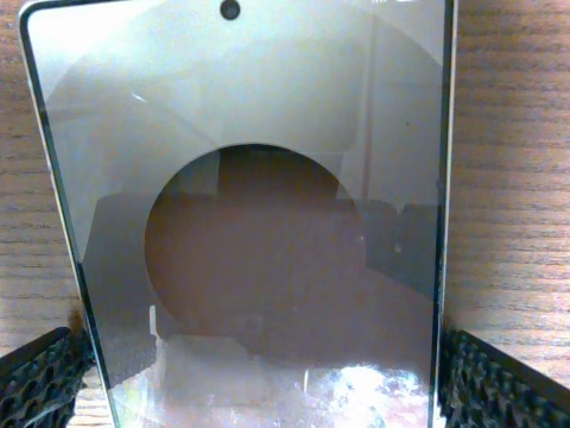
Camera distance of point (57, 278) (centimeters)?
Its depth is about 8.9 centimeters.
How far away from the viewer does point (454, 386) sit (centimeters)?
9.5 centimeters, roughly.
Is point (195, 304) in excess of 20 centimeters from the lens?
No.
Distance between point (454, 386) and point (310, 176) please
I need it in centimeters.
It's about 6.3 centimeters.
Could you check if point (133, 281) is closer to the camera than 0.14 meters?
Yes.
